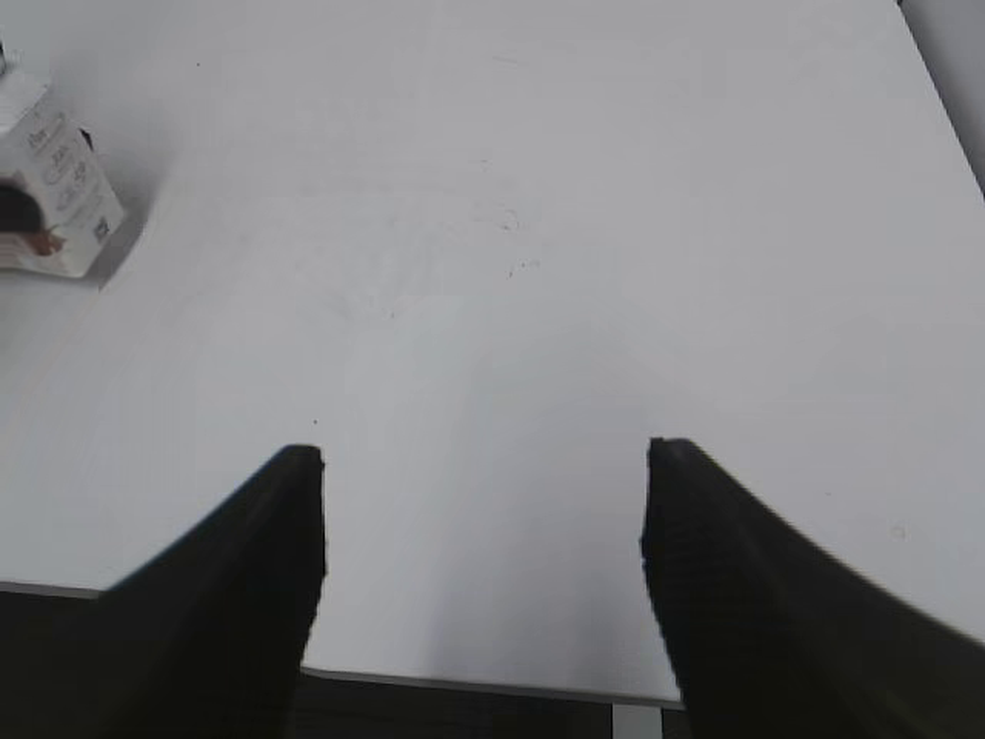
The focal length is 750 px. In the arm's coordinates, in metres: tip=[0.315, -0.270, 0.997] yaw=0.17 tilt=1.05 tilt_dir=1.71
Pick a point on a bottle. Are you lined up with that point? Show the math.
Bottle: pixel (50, 185)
Spot straight below the gripper: (455, 732)
Offset right in the picture ≈ -0.204 m
Offset up in the picture ≈ 0.236 m
Picture right, in the arm's axes = (cos(yaw), sin(yaw)) = (cos(0.17), sin(0.17)) = (0.986, 0.169)
Picture up, in the arm's axes = (-sin(yaw), cos(yaw)) = (-0.169, 0.986)
Move = offset right × picture right + offset up × picture up = -0.204 × (0.986, 0.169) + 0.236 × (-0.169, 0.986) = (-0.241, 0.198) m
Target = tip + move = (0.315, -0.270) + (-0.241, 0.198) = (0.074, -0.072) m
Distance to move = √((-0.241)² + 0.198²) = 0.312 m
Lined up (within 0.02 m)? 0.312 ≥ 0.02, so no
